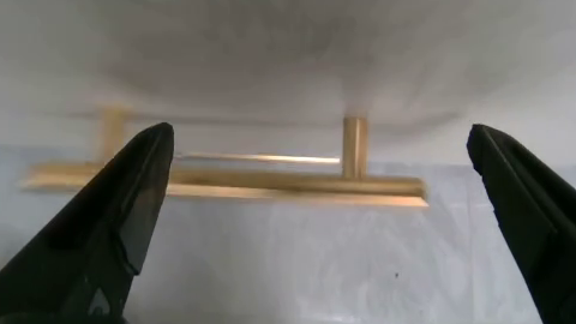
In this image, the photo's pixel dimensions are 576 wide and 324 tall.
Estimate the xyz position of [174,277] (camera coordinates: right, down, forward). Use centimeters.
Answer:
(-16.7, 17.0, 58.9)

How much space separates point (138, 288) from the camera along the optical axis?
0.584m

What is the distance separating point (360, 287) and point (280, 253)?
13.0 cm

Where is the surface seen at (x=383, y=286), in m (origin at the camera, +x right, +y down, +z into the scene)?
(0.143, 0.185, 0.593)

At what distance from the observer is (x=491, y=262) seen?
23.42 inches

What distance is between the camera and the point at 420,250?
1.955 feet

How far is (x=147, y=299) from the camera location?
0.587 m

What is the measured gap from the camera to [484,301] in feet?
1.940

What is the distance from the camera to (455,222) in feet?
1.959

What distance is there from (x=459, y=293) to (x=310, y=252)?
0.232m

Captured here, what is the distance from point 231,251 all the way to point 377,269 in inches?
8.65

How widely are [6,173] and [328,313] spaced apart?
53.0cm

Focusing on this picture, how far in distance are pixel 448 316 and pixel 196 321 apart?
14.72 inches

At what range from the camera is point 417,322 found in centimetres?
59.1

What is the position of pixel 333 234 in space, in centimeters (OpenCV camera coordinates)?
(6.7, 10.8, 59.3)

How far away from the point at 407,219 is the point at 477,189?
4.60 inches

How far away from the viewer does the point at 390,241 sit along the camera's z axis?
1.950 ft

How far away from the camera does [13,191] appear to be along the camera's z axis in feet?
1.978
